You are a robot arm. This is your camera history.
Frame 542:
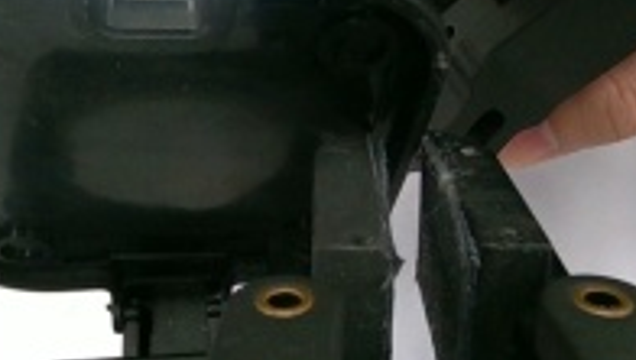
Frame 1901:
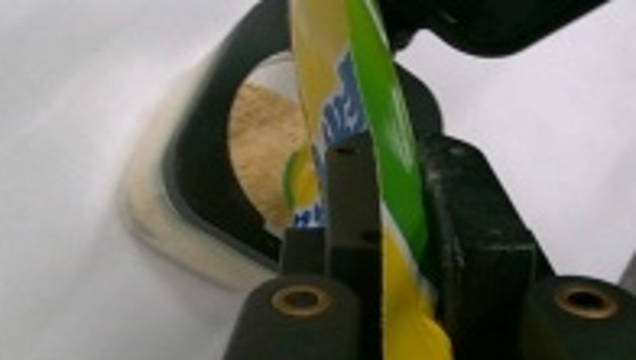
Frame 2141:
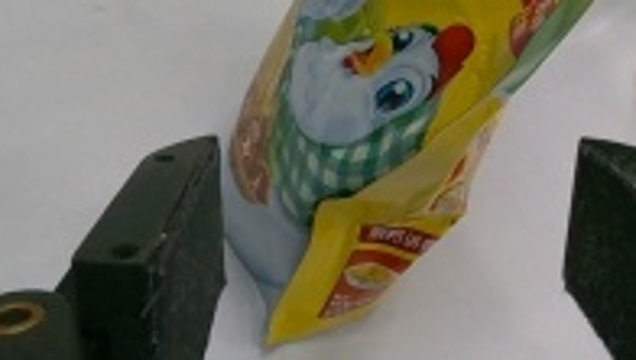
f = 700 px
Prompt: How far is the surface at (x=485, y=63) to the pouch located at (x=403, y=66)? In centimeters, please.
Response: 2.0 cm

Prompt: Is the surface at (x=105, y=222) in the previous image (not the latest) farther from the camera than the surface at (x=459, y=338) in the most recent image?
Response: yes

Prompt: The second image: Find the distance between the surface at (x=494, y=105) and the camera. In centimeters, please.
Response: 34.2 cm

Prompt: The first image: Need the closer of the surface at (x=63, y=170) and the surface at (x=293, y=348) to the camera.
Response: the surface at (x=293, y=348)

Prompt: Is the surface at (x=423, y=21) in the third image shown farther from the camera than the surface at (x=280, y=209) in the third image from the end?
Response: yes

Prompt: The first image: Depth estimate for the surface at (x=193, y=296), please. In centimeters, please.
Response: 11.4 cm

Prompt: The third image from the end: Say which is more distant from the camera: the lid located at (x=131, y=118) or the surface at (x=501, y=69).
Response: the surface at (x=501, y=69)

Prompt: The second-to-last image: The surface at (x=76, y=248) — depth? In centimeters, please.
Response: 24.7 cm

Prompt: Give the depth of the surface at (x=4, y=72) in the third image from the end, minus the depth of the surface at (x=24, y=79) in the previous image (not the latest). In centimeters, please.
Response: -17.3 cm

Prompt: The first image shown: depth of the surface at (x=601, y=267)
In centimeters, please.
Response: 24.7 cm

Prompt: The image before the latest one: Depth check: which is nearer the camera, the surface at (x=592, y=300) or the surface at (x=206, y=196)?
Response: the surface at (x=592, y=300)

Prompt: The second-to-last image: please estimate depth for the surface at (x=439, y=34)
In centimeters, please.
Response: 21.8 cm

